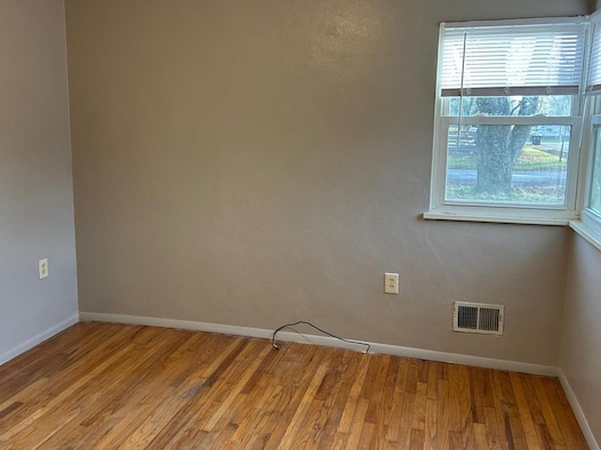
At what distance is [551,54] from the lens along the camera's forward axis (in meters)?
2.54

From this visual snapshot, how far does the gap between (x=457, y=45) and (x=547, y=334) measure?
5.44ft

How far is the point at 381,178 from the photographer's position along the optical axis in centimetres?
285

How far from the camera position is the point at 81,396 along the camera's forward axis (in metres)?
2.56

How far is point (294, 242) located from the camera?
10.1ft

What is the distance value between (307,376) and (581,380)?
1.35 metres

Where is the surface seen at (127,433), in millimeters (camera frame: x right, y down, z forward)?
(-776, 934, 2267)

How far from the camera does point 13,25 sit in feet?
9.04

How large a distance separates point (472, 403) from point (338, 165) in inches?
56.9

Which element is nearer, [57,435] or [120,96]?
[57,435]

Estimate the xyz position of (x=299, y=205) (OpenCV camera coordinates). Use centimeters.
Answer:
(0, -12, 301)

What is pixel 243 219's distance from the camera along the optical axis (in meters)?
3.12

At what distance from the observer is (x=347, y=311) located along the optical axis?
307 cm

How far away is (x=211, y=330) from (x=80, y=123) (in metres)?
1.61

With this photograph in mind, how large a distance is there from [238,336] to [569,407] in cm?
191

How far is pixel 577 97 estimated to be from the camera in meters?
2.54

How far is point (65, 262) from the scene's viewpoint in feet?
10.9

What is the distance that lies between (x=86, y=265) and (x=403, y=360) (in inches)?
86.4

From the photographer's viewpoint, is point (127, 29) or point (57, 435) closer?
point (57, 435)

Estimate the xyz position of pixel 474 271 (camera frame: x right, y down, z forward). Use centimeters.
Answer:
(99, 26, 282)

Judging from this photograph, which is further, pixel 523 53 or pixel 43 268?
pixel 43 268
